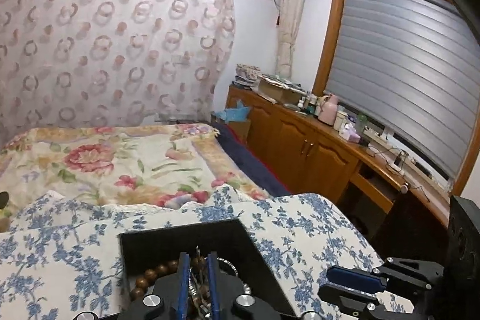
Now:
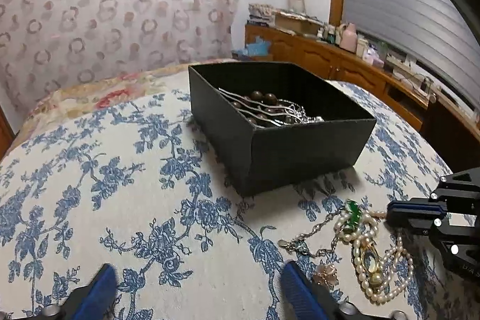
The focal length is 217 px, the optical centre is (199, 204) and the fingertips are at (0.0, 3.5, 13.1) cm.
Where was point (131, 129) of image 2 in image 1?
[69, 275]
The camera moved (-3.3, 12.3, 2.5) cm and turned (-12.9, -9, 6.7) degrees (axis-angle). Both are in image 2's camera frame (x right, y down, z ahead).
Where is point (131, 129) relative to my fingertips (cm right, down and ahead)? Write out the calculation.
In image 1: (69, 275)
Lens distortion: too large to triangulate
Estimated depth ≈ 21.0 cm
Right of the camera ≈ -7.1 cm
Down from the camera ≈ -7.9 cm
Offset = (right, down, depth) - fingertips = (-7.1, -7.9, 21.0) - (0.0, 3.5, 13.1) = (-7.1, -11.4, 7.9) cm
Is that point where the fingertips would close? no
